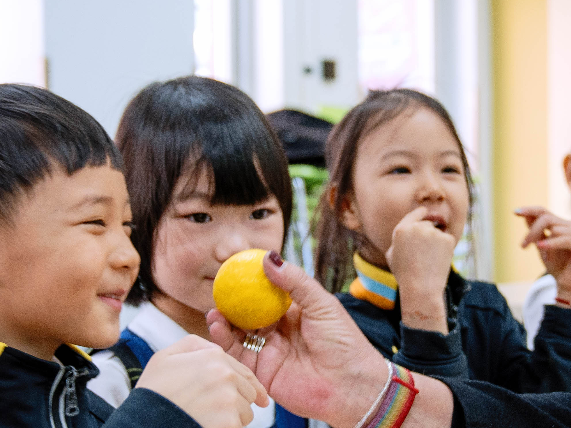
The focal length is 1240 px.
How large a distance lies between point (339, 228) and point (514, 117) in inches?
189

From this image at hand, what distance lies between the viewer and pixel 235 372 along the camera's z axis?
968 millimetres

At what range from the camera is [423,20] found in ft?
22.9

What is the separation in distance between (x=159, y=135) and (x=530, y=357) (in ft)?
2.86

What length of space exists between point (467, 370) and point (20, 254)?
99 cm

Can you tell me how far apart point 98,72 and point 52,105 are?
3.03 meters

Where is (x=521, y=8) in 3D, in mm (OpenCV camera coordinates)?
(1354, -1180, 7054)

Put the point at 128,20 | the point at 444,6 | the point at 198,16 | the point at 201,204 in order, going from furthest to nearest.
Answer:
the point at 444,6
the point at 198,16
the point at 128,20
the point at 201,204

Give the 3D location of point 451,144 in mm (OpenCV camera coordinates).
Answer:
(330, -137, 2437)

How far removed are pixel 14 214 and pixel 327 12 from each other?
4.55 meters

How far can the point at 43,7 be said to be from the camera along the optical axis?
4213 millimetres

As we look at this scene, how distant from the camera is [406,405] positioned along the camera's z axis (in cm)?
131

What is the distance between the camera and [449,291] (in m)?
2.28

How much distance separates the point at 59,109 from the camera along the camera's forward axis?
148 centimetres

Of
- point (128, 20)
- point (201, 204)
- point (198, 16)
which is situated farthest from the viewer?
point (198, 16)

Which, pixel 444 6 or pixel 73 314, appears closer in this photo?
pixel 73 314

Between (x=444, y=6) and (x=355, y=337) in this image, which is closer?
(x=355, y=337)

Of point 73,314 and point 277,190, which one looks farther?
point 277,190

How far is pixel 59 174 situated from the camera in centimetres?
142

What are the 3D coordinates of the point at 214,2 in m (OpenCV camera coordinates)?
(-0.32, -0.97, 5.76)

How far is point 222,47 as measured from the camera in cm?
574

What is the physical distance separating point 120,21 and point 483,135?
3.13 m

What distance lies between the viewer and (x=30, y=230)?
4.61 feet
